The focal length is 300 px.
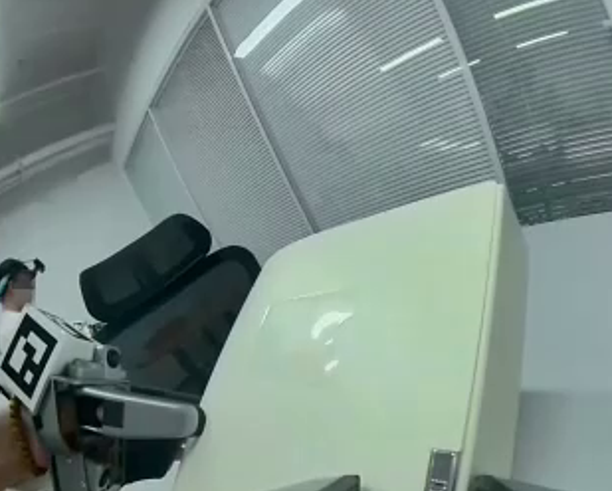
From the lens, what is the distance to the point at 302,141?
5.359ft

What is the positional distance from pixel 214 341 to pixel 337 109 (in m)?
1.13

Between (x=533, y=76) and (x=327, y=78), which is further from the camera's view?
(x=327, y=78)

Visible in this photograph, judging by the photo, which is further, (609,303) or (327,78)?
(327,78)

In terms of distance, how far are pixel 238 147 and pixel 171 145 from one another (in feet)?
2.82

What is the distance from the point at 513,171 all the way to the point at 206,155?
1918mm

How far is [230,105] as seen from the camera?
6.206ft

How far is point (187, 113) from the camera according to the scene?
2.22 metres

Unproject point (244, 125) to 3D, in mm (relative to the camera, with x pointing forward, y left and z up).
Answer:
(1870, 371, 691)

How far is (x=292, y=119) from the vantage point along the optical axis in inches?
63.87

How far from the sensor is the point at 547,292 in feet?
1.06

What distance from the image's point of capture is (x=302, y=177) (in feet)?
5.64

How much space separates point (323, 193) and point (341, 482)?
1.62 m

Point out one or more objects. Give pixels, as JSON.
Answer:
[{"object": "panel", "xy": [361, 371]}]

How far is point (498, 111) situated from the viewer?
96.3 cm

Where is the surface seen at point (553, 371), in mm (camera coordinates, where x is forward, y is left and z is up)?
(201, -230, -110)

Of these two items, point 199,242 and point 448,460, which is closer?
point 448,460

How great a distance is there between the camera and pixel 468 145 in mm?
1075
